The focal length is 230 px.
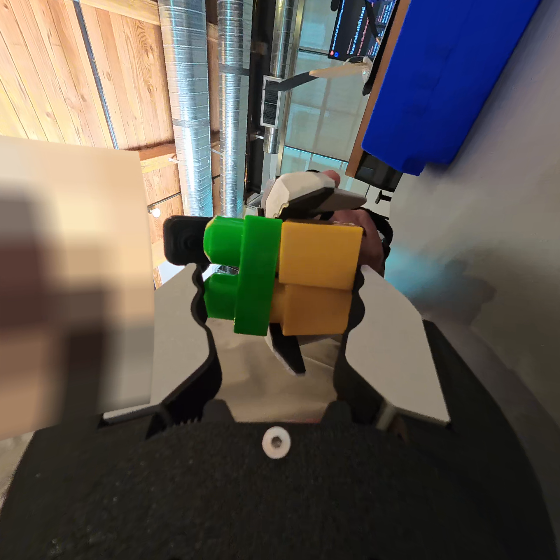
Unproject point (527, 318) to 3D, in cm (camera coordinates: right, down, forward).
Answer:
(10.2, 1.6, 9.7)

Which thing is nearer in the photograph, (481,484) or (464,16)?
(481,484)

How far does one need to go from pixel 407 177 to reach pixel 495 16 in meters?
0.350

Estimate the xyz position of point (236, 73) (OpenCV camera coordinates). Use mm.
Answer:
(-526, -2512, 2852)

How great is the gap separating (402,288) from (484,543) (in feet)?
0.855

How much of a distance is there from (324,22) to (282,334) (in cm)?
561.2

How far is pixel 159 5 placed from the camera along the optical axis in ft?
6.884

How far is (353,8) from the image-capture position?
273.7 centimetres

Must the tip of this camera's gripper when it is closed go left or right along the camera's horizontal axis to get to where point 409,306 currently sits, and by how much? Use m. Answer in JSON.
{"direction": "right", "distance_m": 0.052}

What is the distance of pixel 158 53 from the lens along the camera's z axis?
266.8 cm

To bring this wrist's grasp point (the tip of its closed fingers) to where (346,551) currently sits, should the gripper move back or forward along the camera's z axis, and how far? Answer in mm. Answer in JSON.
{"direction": "back", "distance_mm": 107}

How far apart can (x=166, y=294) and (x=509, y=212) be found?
187mm

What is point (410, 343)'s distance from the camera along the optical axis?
0.077 m

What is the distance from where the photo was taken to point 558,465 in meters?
0.068

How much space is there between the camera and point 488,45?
0.217 meters

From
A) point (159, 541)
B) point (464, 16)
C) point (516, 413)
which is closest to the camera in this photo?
point (159, 541)

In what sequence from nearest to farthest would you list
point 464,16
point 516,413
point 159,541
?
point 159,541
point 516,413
point 464,16

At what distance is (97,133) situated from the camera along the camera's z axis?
7.849 feet

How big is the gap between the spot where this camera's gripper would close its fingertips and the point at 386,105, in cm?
24.1

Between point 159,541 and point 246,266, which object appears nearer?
point 159,541

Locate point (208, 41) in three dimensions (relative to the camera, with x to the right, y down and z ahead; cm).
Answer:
(-92.9, -308.9, 304.7)

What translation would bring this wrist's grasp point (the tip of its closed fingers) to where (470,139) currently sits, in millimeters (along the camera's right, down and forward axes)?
(195, -134, 96)

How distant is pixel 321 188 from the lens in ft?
0.336

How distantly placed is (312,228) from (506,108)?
213mm

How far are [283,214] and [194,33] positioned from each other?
3234 mm

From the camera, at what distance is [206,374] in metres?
0.069

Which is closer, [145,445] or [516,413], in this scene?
[145,445]
